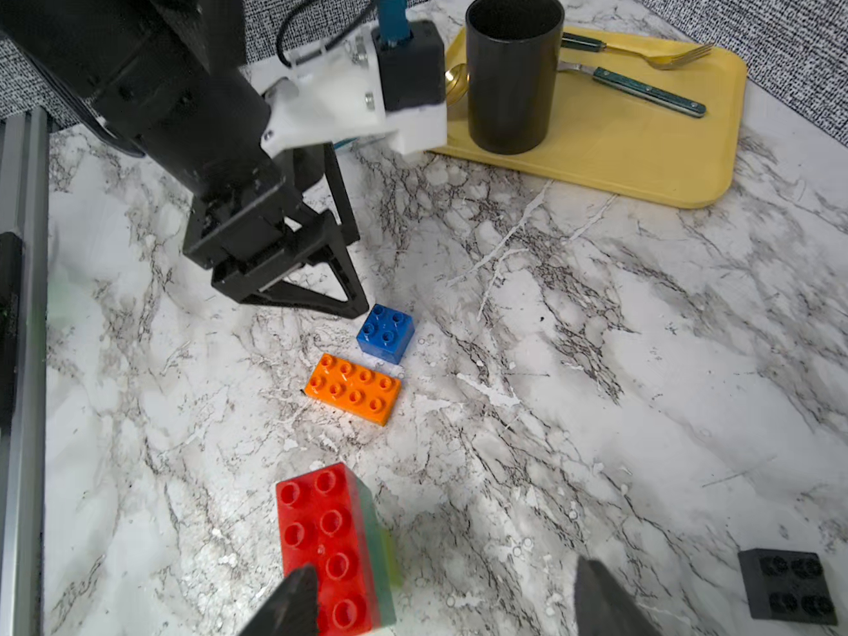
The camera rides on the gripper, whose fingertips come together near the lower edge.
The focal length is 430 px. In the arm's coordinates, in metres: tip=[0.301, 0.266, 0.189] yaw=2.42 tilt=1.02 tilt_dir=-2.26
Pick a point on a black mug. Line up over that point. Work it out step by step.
Black mug: pixel (515, 19)
Going straight down, the gripper lands at: (461, 618)
Error right in the picture: about 0.059 m
Error up in the picture: about 0.428 m
Picture right, in the arm's axes = (cos(yaw), sin(yaw)) = (cos(2.42), sin(2.42)) = (-0.751, 0.661)
Picture up, in the arm's axes = (-sin(yaw), cos(yaw)) = (-0.661, -0.751)
Move = error right * picture right + error up * picture up = 0.059 * (-0.751, 0.661) + 0.428 * (-0.661, -0.751) = (-0.327, -0.282) m
Goal = tip + move = (0.301, 0.266) + (-0.327, -0.282) = (-0.026, -0.016) m
Length of the move = sqrt((-0.327)^2 + (-0.282)^2) = 0.432 m
Lined up to begin with (within 0.02 m)? 0.432 >= 0.02, so no
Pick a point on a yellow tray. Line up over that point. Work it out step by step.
Yellow tray: pixel (622, 145)
Going straight down, the gripper lands at: (461, 618)
Error right in the picture: about 0.162 m
Error up in the picture: about 0.368 m
Picture right, in the arm's axes = (cos(yaw), sin(yaw)) = (cos(2.42), sin(2.42)) = (-0.751, 0.661)
Picture up, in the arm's axes = (-sin(yaw), cos(yaw)) = (-0.661, -0.751)
Move = error right * picture right + error up * picture up = 0.162 * (-0.751, 0.661) + 0.368 * (-0.661, -0.751) = (-0.365, -0.169) m
Goal = tip + move = (0.301, 0.266) + (-0.365, -0.169) = (-0.064, 0.097) m
Length of the move = sqrt((-0.365)^2 + (-0.169)^2) = 0.402 m
Lined up to begin with (within 0.02 m)? 0.402 >= 0.02, so no
